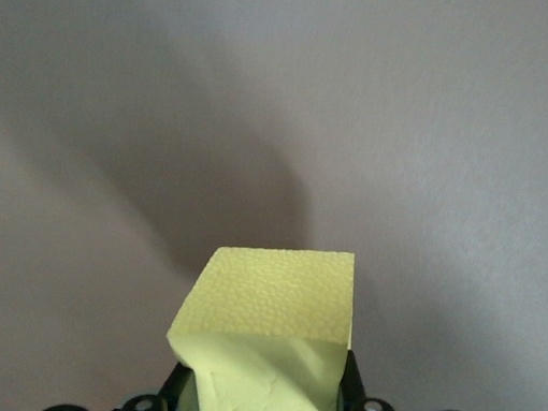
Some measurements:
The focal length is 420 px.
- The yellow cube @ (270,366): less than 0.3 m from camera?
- Yes.
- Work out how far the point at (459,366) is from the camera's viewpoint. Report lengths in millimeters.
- Somewhere near 248 mm.
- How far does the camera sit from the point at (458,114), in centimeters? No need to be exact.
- Somewhere near 20 cm.
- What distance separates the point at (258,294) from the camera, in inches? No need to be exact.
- 6 in.
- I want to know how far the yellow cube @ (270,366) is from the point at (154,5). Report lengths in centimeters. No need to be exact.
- They're about 17 cm apart.
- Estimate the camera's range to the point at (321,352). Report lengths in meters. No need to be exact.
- Its depth is about 0.13 m.
